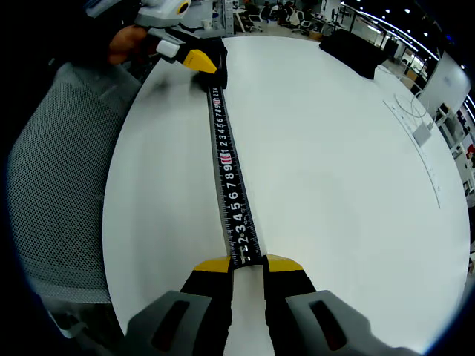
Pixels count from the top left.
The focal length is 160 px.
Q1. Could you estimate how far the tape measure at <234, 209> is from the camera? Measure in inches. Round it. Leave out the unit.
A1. 5

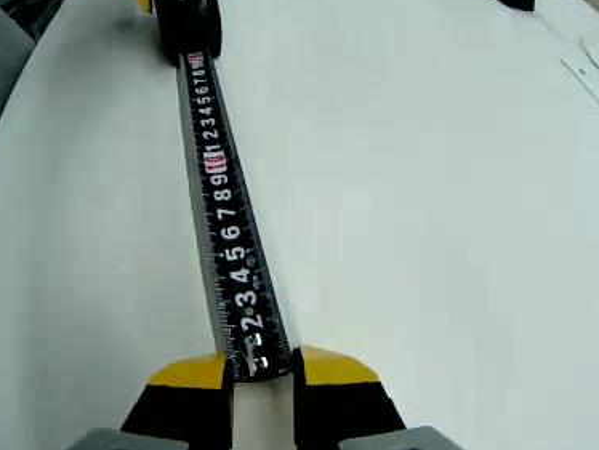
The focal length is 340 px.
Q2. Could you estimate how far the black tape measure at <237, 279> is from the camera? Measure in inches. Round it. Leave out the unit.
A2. 5

